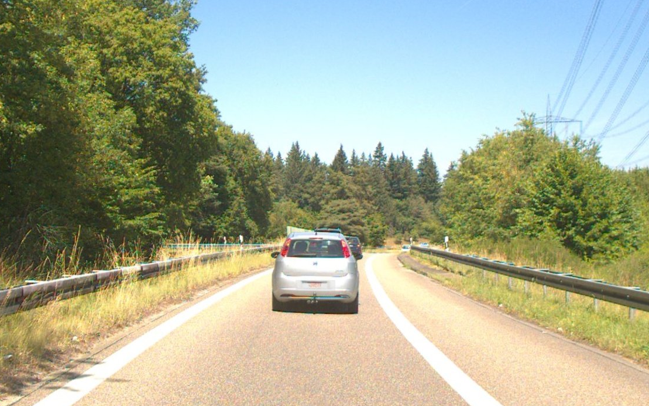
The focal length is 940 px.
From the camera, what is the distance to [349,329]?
49.2 ft

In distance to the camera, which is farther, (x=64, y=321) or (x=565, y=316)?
(x=565, y=316)

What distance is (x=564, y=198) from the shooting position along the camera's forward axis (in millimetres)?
54617

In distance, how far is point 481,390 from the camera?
9481 millimetres

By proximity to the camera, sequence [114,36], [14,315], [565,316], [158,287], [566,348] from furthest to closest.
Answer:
[114,36]
[158,287]
[565,316]
[566,348]
[14,315]

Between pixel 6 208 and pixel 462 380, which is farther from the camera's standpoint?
pixel 6 208

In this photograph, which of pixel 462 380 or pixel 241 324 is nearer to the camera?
pixel 462 380

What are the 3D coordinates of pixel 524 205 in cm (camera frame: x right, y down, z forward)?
(1296, 16, 6258)

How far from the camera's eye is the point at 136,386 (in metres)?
9.01

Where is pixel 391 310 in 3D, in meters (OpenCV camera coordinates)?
(1.33, 2.05, 19.09)

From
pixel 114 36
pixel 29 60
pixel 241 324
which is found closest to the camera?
pixel 241 324

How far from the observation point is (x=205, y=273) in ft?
84.3

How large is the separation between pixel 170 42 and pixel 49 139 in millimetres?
13993

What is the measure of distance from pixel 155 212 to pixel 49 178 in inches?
551

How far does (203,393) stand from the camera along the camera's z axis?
8.85m

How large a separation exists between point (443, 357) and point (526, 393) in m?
2.52

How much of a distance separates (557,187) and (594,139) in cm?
1541

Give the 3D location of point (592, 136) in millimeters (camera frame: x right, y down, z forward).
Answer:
(19469, -4610, 70296)

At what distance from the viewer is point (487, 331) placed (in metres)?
15.4

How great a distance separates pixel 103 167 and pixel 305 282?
44.4ft

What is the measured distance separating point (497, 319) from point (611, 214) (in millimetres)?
39403

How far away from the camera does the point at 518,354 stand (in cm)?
1251

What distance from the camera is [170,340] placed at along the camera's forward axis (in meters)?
12.8
